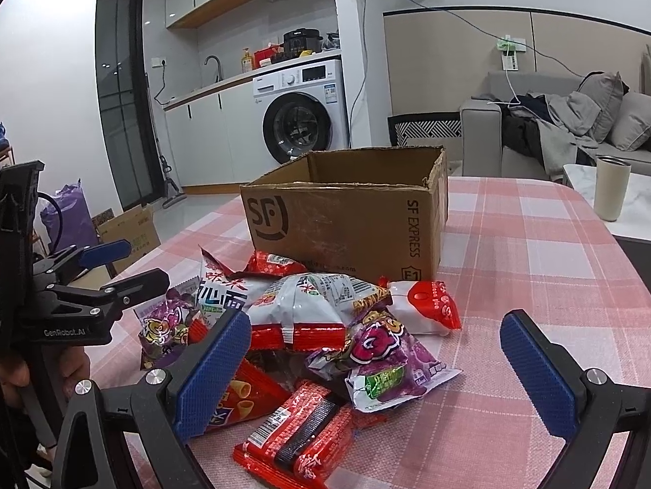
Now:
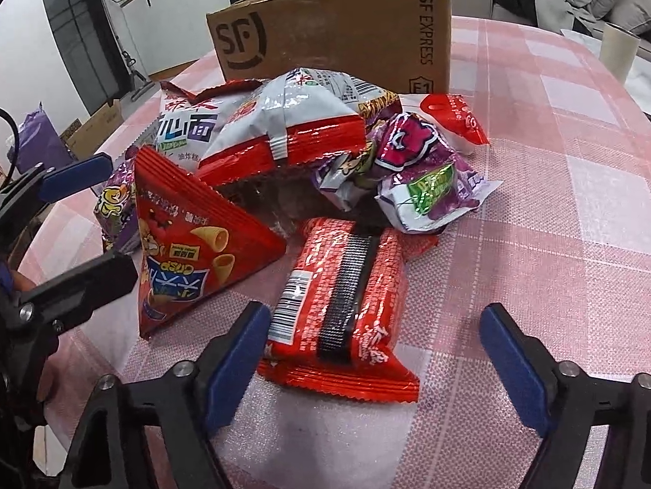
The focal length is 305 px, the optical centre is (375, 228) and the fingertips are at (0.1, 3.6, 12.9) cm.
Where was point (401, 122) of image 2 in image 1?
[373, 330]
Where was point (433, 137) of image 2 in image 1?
[395, 344]
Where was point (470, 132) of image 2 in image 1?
[446, 319]
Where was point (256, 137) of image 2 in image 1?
[273, 323]
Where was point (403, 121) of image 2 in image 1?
[375, 329]
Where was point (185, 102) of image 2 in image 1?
[222, 276]
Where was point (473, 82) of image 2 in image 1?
[463, 258]
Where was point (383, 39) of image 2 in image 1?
[380, 235]
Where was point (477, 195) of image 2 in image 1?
[431, 382]
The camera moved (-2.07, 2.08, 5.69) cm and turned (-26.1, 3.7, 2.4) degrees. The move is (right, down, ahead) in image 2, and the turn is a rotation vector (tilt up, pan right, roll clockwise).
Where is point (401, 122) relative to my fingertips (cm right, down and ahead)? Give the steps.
Match in image 1: (373, 330)
Lens distortion: too large to triangulate
Estimated depth ≈ 12.8 cm
Right of the camera ≈ 1.1 cm
Down from the camera ≈ -4.7 cm
Offset = (right, down, depth) - fingertips = (1.1, -4.7, 12.8) - (0.1, 3.6, 12.9) = (1.0, -8.3, -0.1) cm
Would closing now pinch that exact spot? no
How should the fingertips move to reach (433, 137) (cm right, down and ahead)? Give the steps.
Match in image 1: (395, 344)
Lens distortion: too large to triangulate
Estimated depth ≈ 12.8 cm
Right of the camera ≈ 2.5 cm
Down from the camera ≈ -4.0 cm
Offset = (right, down, depth) - fingertips = (2.5, -4.0, 12.8) - (0.1, 3.6, 12.9) = (2.4, -7.6, -0.1) cm
Would closing now pinch that exact spot? no
